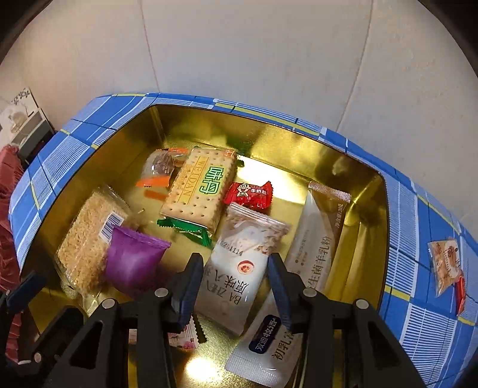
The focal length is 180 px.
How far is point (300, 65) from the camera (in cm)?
19.0
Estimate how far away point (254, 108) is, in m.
0.245
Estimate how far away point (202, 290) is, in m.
0.114
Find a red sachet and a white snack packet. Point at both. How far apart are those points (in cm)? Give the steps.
Red sachet: at (254, 197), depth ≈ 15.6 cm
White snack packet: at (234, 268), depth ≈ 11.8 cm
Difference in the image plane ≈ 5.2 cm
Depth difference = 15.6 - 11.8 = 3.8 cm
Straight-line distance = √(difference in the image plane² + depth difference²) = √(5.2² + 3.8²) = 6.4 cm
